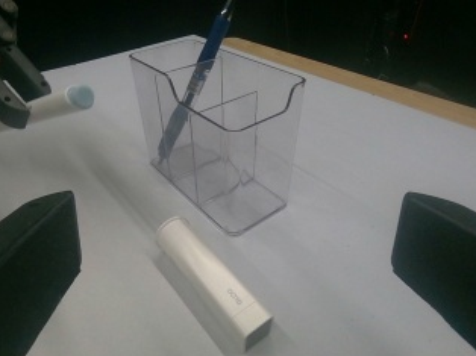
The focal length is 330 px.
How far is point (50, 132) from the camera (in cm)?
37.6
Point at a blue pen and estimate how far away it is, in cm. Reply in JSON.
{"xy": [222, 21], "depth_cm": 24.0}
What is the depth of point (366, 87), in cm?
47.3
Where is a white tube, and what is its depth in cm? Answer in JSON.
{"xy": [232, 305], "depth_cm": 17.2}
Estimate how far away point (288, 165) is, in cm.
23.2
